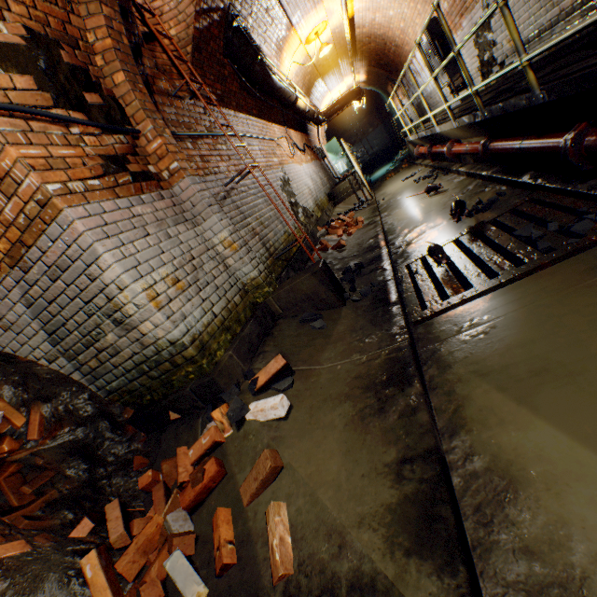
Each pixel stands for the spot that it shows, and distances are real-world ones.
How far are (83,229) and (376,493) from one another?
2437 mm

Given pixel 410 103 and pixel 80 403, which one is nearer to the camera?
pixel 80 403

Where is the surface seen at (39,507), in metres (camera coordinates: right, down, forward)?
(-1.81, 1.47, 2.09)

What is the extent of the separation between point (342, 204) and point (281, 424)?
9492 millimetres

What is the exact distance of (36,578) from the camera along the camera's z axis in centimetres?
167

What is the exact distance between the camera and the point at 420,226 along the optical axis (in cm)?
470

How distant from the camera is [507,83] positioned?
435 cm

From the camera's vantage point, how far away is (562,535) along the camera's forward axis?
1014mm

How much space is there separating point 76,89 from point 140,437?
309cm

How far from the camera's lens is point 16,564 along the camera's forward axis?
167cm

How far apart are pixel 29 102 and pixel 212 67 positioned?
379 centimetres

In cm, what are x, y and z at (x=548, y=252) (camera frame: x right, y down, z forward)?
(191, -35, 227)

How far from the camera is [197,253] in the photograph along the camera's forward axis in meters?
3.06

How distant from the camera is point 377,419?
1.75 m

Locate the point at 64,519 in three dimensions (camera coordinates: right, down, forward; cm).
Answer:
(-163, 154, 208)

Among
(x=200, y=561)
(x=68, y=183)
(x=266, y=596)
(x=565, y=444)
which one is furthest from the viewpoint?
(x=68, y=183)

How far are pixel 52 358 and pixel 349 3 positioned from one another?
10245mm

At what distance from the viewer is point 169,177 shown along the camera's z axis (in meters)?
3.16

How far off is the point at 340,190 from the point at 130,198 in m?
9.25

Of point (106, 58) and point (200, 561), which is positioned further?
point (106, 58)

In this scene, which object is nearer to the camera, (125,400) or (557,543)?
(557,543)

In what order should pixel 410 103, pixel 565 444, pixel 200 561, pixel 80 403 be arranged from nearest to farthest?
pixel 565 444, pixel 200 561, pixel 80 403, pixel 410 103

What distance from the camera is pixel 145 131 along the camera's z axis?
3.01 metres
